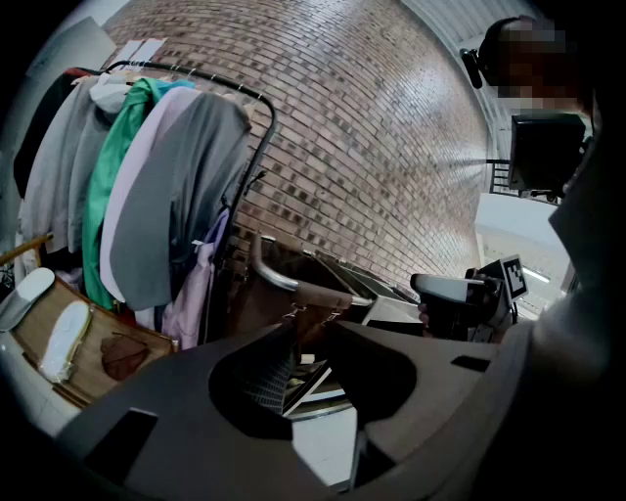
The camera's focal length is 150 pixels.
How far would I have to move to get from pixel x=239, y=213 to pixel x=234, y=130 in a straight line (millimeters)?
approximately 387 millimetres
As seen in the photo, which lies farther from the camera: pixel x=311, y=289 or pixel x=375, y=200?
pixel x=375, y=200
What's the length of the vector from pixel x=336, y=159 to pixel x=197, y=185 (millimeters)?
approximately 692 millimetres
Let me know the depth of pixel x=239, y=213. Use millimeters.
approximately 670 millimetres
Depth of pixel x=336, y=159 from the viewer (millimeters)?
approximately 739 millimetres
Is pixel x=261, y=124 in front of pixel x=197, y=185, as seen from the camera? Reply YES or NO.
NO
